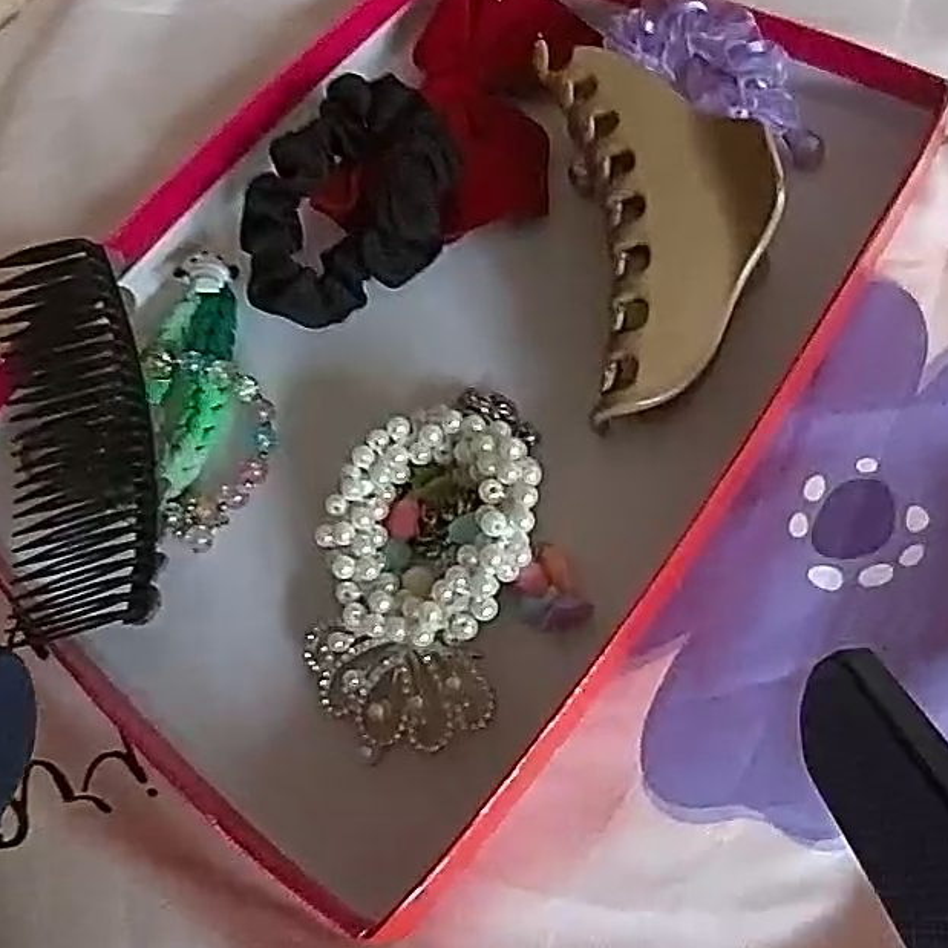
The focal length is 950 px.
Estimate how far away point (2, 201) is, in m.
0.379
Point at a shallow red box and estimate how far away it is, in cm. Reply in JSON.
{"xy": [207, 688], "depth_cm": 23.9}
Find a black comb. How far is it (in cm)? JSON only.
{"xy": [88, 467], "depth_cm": 26.2}
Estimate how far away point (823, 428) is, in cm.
23.4
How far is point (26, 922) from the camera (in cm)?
17.5
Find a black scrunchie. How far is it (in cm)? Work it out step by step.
Location: (369, 129)
Opposite edges: (252, 304), (437, 114)
Apparent size = sqrt((437 - 252)^2 + (304 - 114)^2) = 265 px
Real size ≈ 8.3 cm
Depth = focal length * real size / apparent size = 950 * 8.3 / 265 = 29.8 cm
